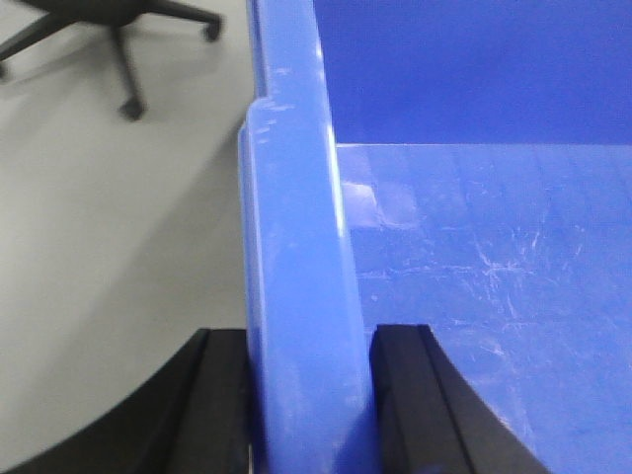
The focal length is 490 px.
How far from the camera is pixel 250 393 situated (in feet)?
0.300

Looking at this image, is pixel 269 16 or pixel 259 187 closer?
pixel 259 187

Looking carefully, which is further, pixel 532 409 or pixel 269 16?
pixel 532 409

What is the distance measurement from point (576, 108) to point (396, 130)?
11.4 cm

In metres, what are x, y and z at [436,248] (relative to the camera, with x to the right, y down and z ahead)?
(0.081, 0.018, 0.296)

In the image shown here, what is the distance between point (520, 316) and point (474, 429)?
9.34 inches

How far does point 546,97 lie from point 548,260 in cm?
10.0

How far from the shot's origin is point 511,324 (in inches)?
11.19

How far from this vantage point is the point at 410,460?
7.0 cm

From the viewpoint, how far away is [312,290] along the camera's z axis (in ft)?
0.344

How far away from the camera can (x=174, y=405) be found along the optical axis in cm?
7.7

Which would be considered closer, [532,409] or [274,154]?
[274,154]

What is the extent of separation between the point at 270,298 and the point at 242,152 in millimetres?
38

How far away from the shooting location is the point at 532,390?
27.2cm

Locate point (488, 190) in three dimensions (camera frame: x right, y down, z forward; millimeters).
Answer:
(119, -18, 317)

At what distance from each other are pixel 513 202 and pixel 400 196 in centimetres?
7.5

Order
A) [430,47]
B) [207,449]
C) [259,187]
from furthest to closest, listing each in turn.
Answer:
[430,47]
[259,187]
[207,449]

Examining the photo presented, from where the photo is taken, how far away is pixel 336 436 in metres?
0.089

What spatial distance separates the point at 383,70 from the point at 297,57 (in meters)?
0.132

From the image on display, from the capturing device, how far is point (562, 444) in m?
0.261

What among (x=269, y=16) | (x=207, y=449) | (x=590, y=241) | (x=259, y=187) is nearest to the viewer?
(x=207, y=449)

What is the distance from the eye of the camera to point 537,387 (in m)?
0.273

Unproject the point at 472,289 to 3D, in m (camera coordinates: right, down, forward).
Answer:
(0.100, 0.042, 0.289)
